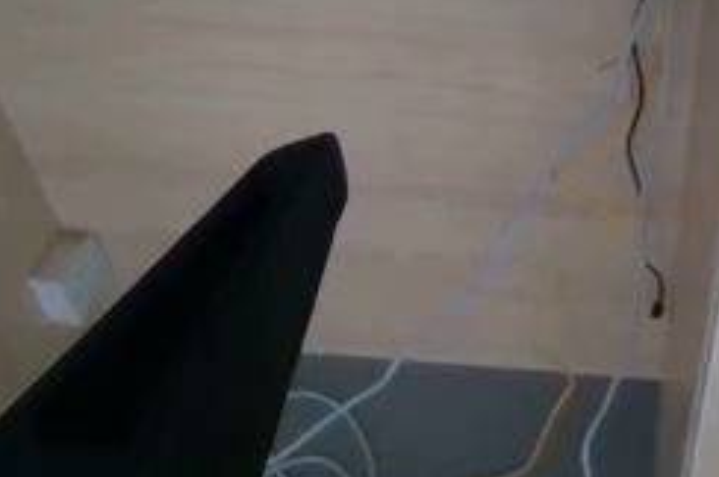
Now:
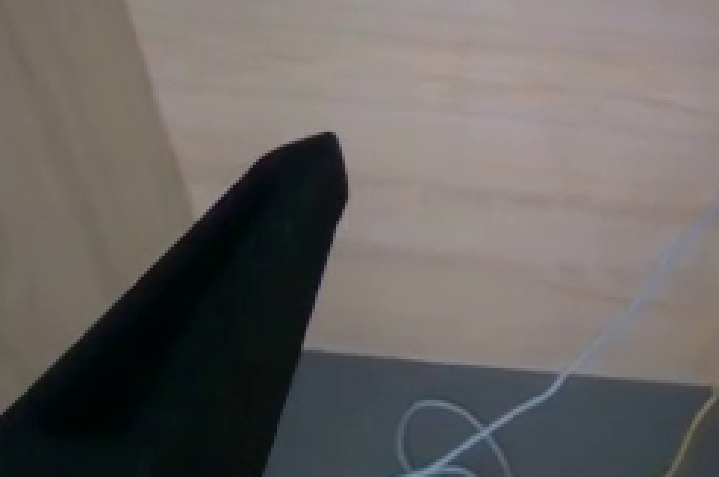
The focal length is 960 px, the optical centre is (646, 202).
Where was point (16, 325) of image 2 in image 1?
out of view
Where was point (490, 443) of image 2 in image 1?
[355, 432]
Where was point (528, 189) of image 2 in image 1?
[372, 179]
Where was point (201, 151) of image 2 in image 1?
[44, 143]
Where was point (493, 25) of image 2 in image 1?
[308, 14]
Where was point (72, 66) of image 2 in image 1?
out of view
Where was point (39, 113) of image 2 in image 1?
out of view
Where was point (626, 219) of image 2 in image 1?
[472, 207]
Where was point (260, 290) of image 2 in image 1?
on the gripper
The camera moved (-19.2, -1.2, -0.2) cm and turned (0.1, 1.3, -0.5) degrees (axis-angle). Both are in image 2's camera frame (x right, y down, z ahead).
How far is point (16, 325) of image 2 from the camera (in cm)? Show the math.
Same point in image 1: out of view, so can't triangulate
Estimated depth ≈ 74.9 cm
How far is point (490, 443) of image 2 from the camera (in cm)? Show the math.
Same point in image 1: (355, 432)
Lens distortion: small
Corrected for the turn = (355, 432) rotated by (-0.1, -1.3, 0.5) degrees = (329, 433)
Parallax in x = 329 - 490 = -161 px
Pixels from centre = 329 - 646 = -317 px
Depth = (focal length · move right - pixels from centre · move ahead) / parallax = (960 · (-19.2) - (-317) · (-0.2)) / (-161) = (-18432 - 63.4) / (-161) = -18495.4 / (-161) = 114.9 cm
